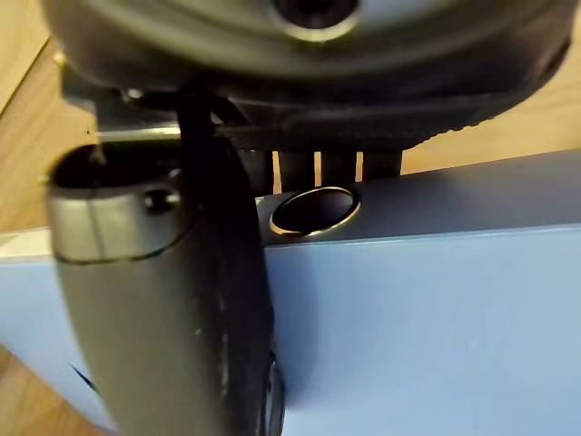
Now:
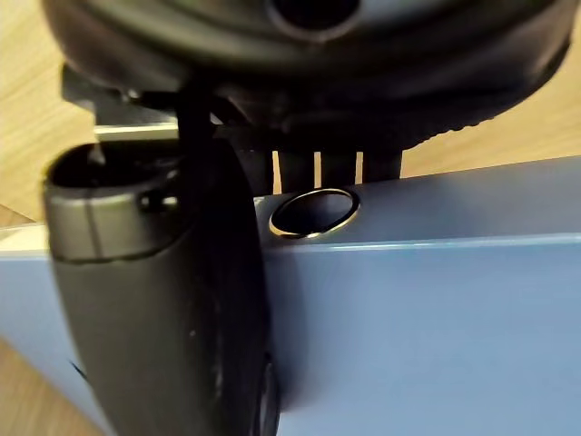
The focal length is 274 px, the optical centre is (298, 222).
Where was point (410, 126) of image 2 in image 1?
on the gripper
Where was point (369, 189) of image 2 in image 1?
on the gripper
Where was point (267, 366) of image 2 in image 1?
on the gripper
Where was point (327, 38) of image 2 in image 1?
on the gripper
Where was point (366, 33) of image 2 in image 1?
on the gripper
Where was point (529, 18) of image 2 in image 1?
on the gripper
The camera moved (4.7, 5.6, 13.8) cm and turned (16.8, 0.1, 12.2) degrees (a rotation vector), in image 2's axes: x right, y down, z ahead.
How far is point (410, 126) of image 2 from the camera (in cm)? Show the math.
Match in image 1: it moves with the camera, so can't triangulate
Depth by eye ≈ 6.1 cm
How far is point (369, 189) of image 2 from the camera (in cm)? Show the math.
Match in image 1: it moves with the camera, so can't triangulate
Depth by eye ≈ 8.5 cm
